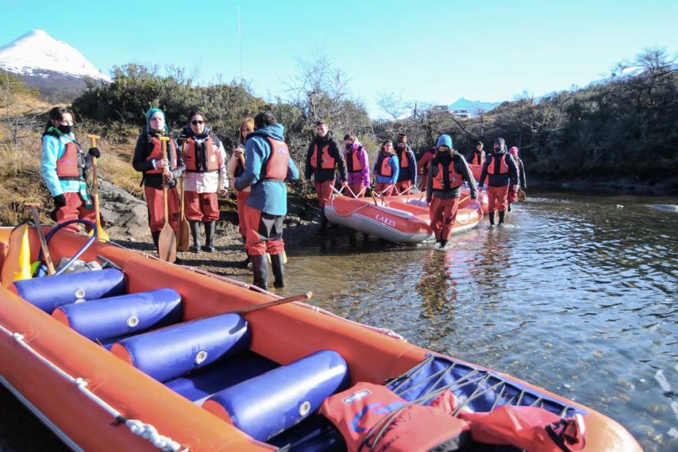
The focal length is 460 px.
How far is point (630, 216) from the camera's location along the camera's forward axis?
1042 centimetres

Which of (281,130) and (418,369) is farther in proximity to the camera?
(281,130)

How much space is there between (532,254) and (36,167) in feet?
25.5

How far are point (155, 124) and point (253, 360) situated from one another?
3649 mm

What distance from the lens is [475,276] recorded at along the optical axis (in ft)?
18.6

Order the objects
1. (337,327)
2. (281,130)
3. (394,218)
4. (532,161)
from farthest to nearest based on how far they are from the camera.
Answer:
(532,161) → (394,218) → (281,130) → (337,327)

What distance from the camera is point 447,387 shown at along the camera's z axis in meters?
2.00

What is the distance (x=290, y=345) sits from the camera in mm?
2748

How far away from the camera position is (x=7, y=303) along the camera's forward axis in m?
2.88

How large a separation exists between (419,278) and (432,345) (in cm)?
194

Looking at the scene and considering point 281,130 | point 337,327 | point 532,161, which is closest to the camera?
point 337,327

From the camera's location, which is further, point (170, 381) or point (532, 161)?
point (532, 161)

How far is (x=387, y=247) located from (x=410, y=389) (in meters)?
5.43

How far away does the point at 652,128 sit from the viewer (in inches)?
802

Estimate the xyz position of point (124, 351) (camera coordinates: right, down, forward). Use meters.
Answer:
(-1.09, 0.64, 2.35)

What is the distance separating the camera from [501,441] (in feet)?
5.31

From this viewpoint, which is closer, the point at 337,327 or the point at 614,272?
the point at 337,327

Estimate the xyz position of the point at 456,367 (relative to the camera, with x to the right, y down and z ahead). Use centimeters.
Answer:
(56, 67, 219)

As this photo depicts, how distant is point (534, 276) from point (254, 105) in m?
8.89

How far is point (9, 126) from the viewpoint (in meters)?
8.26

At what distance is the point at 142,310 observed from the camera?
3.11 m

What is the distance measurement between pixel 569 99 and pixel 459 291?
26.0 meters

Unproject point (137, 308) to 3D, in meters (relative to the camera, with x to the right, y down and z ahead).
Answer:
(-1.34, 0.55, 3.08)
